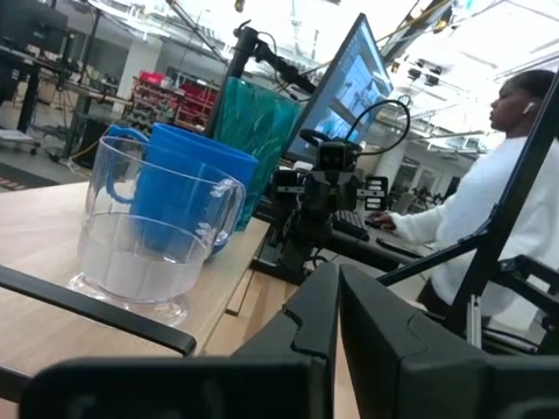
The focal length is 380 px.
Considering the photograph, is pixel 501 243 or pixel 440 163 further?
pixel 440 163

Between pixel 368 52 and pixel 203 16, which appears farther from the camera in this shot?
pixel 203 16

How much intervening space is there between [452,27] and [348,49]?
337.9 centimetres

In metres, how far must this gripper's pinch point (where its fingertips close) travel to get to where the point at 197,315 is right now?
0.21

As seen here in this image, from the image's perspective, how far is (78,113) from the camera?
12.510 ft

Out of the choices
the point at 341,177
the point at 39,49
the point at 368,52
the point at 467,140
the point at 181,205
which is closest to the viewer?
the point at 181,205

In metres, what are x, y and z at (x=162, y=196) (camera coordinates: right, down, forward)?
(-0.080, -0.009, 0.265)

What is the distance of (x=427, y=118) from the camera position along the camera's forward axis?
14.134 feet

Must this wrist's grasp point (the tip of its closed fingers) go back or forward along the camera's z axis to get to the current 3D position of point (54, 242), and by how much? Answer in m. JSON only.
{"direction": "forward", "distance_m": 0.210}

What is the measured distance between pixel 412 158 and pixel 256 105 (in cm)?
427.8

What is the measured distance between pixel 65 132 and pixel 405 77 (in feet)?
11.82

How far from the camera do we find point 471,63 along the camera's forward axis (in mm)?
4064

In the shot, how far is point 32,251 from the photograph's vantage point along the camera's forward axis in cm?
29.2

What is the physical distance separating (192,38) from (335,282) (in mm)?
4752

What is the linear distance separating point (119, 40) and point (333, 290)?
15.685 feet

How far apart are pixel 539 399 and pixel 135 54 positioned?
4.82m

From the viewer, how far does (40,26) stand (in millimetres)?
3493

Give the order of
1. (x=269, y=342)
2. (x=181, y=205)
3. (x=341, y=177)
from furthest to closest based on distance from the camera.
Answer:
(x=341, y=177), (x=181, y=205), (x=269, y=342)

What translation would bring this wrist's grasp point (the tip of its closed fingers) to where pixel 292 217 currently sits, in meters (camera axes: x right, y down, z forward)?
(0.011, -0.005, 0.641)

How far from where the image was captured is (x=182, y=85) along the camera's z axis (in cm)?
423.7

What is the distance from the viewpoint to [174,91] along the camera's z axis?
13.898 feet

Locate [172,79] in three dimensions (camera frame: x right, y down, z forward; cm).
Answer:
(-116.9, -143.7, 425.8)

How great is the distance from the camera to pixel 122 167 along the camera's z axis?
26.2 centimetres

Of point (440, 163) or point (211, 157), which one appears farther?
point (440, 163)

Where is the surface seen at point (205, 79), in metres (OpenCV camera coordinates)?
(-0.837, -1.487, 4.388)

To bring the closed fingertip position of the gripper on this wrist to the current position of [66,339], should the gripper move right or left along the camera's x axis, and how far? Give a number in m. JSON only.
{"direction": "left", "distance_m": 0.129}

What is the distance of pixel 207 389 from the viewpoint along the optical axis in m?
0.04
